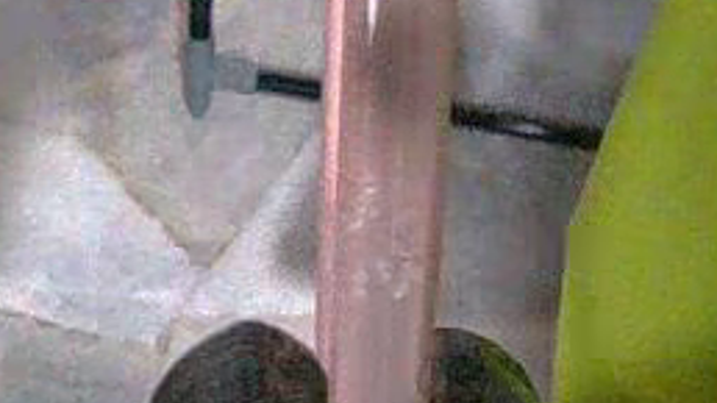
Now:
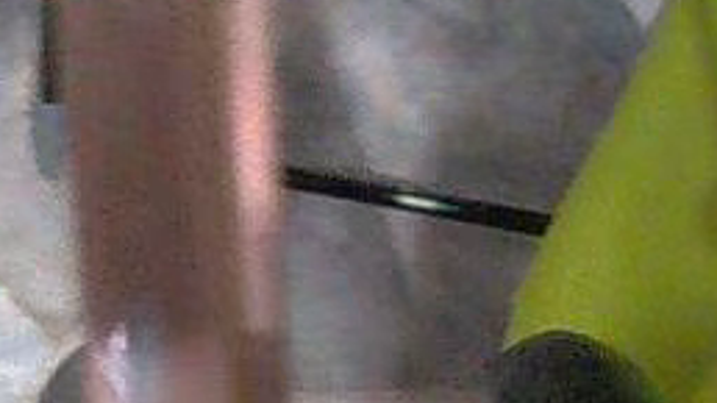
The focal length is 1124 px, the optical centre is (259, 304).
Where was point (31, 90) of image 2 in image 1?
[180, 32]
